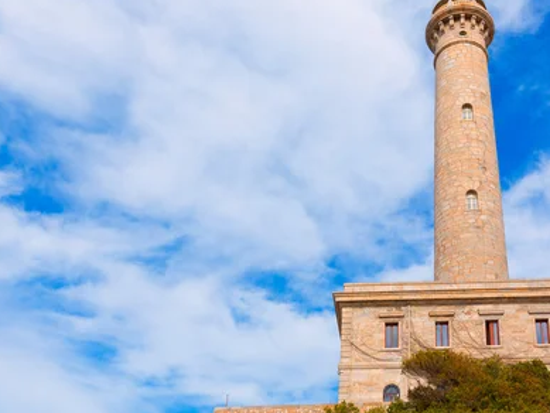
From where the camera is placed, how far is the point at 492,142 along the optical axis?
34493 millimetres

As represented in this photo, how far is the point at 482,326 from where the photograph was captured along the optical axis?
28256mm

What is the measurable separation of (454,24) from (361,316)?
16.3m

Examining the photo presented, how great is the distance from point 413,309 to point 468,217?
5.64 metres

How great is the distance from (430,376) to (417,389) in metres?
0.95

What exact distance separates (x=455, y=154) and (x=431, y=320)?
8.56m

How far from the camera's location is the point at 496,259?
1232 inches

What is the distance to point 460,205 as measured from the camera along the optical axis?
1282 inches

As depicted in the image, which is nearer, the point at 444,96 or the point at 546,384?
the point at 546,384

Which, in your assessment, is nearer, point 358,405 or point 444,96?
point 358,405

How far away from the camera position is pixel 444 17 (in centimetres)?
3729

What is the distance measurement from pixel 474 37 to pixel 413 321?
51.1 feet

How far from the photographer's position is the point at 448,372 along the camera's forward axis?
24187 millimetres

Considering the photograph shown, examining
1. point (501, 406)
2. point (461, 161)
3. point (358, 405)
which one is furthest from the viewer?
point (461, 161)

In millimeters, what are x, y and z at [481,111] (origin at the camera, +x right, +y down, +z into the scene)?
(9398, -4340, 34862)

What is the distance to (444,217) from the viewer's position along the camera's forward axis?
32.9 meters

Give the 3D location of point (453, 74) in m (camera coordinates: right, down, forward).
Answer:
(8.35, -6.19, 35.93)

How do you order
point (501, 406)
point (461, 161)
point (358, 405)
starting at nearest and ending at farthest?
point (501, 406) < point (358, 405) < point (461, 161)

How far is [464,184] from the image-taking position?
3286 centimetres

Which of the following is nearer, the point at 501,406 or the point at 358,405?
the point at 501,406

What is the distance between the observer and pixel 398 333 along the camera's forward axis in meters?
28.7

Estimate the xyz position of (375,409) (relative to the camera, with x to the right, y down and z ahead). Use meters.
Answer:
(3.21, 6.50, 24.33)

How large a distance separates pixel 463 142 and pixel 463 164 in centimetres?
118
